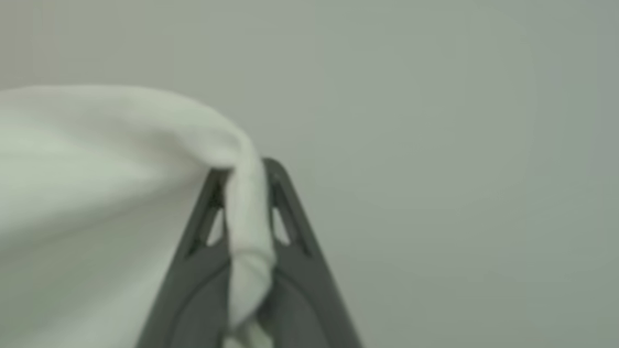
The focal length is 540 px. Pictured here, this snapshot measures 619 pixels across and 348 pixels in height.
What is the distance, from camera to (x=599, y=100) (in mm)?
321

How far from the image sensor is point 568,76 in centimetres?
31.7

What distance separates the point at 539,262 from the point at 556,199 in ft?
0.138

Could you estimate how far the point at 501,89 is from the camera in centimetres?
32.0

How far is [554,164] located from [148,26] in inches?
9.67

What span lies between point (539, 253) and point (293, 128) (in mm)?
173

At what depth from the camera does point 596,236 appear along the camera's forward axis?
34.7cm

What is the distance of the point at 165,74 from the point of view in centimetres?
26.6

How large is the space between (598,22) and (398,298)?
7.85 inches

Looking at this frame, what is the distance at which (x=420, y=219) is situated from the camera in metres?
0.342

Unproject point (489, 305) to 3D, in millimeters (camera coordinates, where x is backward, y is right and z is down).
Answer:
(-366, 114, 84)

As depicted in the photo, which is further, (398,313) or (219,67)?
(398,313)

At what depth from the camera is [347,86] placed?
1.028ft

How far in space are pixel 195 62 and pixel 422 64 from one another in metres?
0.129

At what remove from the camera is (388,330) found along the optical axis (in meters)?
0.365

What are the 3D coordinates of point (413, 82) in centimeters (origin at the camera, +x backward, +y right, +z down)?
(-31.6, 5.9, -5.3)

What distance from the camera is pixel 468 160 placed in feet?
1.091

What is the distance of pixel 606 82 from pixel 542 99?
0.114 ft

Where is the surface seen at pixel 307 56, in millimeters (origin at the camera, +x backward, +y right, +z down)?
(-302, -1, -66)
